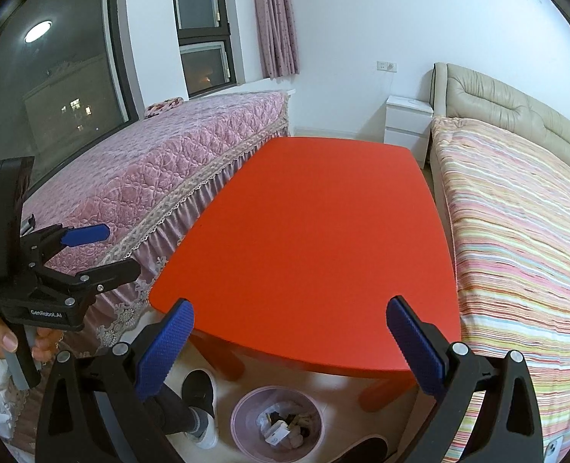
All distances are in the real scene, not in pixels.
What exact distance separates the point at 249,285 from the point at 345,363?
0.624ft

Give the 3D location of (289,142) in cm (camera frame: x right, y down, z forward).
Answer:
(1.7, -32.3, 80.7)

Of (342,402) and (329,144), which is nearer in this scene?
(342,402)

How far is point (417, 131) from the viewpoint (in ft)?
4.53

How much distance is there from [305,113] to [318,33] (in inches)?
33.04

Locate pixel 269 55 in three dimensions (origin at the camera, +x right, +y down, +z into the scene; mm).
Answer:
(-129, -1449, 1541)

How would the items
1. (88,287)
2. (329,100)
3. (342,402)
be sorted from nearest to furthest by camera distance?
(88,287), (342,402), (329,100)

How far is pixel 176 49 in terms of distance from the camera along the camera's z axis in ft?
3.03

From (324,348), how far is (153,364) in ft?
0.84

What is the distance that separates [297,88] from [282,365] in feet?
7.43

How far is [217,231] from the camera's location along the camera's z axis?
1.557 feet

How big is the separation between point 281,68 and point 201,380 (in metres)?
2.14

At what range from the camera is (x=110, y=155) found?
1.732ft

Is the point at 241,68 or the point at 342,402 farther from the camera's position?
the point at 241,68

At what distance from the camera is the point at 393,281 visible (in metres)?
0.34

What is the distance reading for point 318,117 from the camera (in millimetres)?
2060

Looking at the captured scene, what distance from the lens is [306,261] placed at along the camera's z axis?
0.40 meters

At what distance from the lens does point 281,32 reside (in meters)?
1.46

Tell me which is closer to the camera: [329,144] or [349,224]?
[349,224]

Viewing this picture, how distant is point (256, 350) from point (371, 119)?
2.09m

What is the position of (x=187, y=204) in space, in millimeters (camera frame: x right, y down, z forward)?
(-252, -70, 571)

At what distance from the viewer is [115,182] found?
0.37 meters

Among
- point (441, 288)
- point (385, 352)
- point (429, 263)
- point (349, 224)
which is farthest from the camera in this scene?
point (349, 224)
